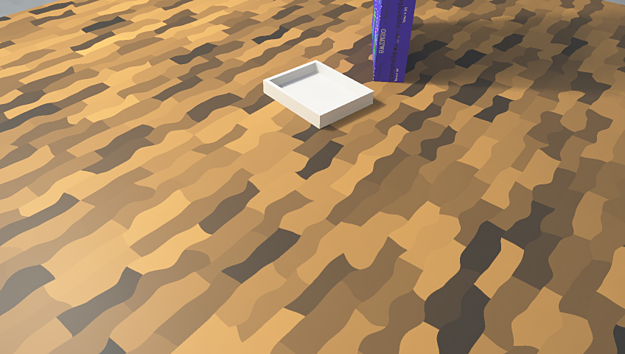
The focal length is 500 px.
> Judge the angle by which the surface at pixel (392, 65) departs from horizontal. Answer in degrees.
90
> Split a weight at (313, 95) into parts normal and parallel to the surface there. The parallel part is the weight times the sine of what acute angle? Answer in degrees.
0
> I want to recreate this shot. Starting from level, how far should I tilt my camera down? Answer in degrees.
39
